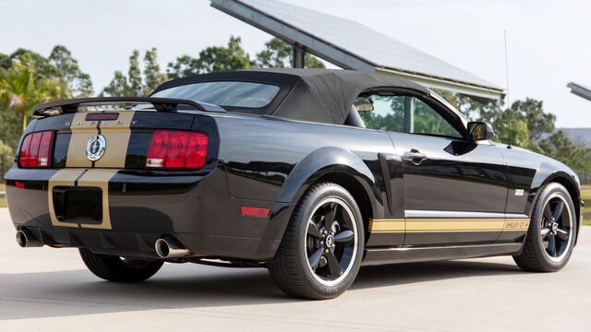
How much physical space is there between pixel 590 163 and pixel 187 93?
70719 mm

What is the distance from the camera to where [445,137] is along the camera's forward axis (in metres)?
6.13

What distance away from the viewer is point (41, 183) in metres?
4.85

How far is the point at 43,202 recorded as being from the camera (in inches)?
191

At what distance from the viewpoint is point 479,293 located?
18.0ft

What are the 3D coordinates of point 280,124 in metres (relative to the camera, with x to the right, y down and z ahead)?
(-0.09, -0.24, 4.84)

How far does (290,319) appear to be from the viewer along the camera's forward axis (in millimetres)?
4301

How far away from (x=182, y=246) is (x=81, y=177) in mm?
715

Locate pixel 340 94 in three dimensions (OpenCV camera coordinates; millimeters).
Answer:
(292, -467, 5469)

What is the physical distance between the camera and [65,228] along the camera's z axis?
4.76 metres

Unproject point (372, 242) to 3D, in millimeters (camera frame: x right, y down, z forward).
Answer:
(492, 487, 5352)

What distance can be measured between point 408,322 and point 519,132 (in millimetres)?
39782

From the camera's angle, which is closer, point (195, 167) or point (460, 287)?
point (195, 167)

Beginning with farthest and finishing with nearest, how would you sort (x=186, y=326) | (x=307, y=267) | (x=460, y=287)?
(x=460, y=287)
(x=307, y=267)
(x=186, y=326)

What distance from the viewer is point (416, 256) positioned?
5691 millimetres

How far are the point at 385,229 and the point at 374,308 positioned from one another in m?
0.77

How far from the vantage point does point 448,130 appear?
6676mm

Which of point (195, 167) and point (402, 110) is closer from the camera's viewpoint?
point (195, 167)

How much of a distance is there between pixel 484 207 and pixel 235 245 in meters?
2.40

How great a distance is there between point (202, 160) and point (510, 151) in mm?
3141

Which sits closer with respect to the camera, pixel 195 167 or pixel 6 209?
pixel 195 167

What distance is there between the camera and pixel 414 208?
560cm

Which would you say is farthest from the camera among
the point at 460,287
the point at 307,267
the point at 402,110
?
the point at 402,110
